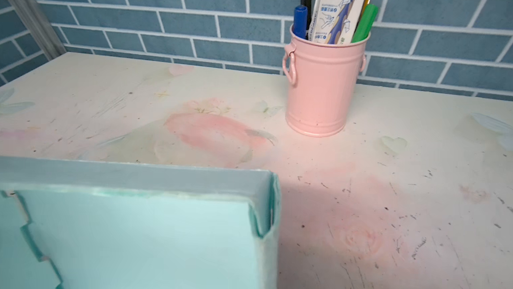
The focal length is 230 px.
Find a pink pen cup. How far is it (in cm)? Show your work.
Position in the image: (325, 66)
Endpoints: (316, 136), (326, 44)
Apparent span = sqrt((326 - 316)**2 + (136 - 44)**2) = 93 px
True span ~ 11.3 cm
Distance from the camera = focal length * true span / apparent span = 230 * 11.3 / 93 = 27.9 cm
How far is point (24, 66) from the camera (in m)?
0.530
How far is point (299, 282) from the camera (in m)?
0.204
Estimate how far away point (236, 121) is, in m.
0.363
